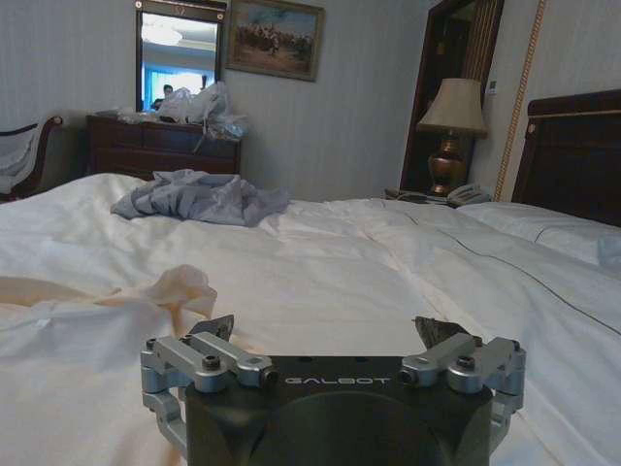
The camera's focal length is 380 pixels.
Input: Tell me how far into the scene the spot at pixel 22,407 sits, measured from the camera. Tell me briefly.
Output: Maybe 0.4 meters.
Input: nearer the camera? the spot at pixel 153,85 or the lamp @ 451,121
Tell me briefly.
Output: The closer one is the lamp @ 451,121.
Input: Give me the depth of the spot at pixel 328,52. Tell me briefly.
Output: Roughly 3.4 meters from the viewpoint.
